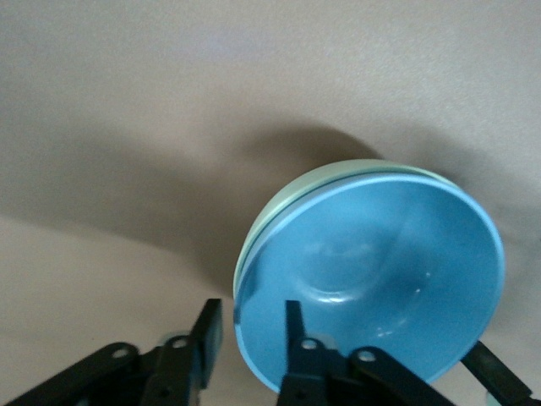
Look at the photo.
Relative to the gripper's fingertips, the blue bowl at pixel column 381, row 278 is positioned 8 cm to the right, 1 cm up and 4 cm forward.
